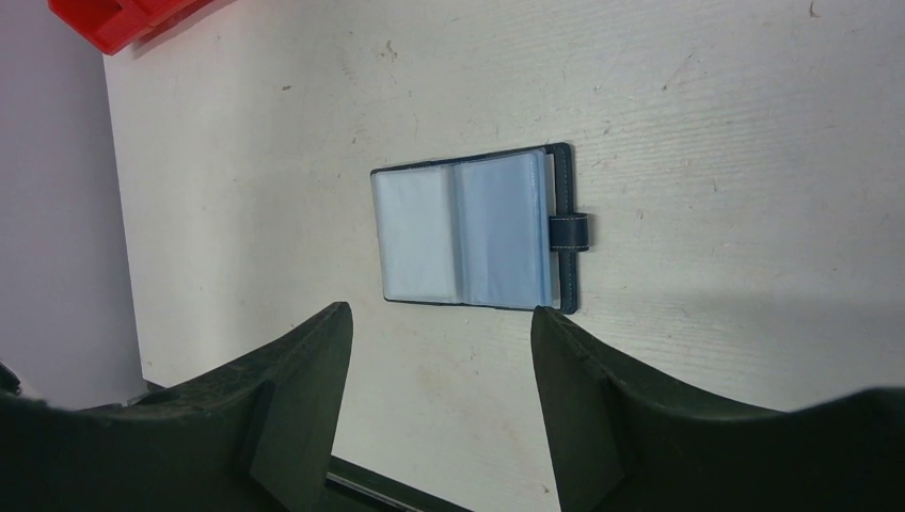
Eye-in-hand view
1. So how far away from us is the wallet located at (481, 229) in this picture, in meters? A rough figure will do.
Close to 0.31 meters.
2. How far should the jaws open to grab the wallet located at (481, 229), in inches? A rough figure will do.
roughly 4 inches
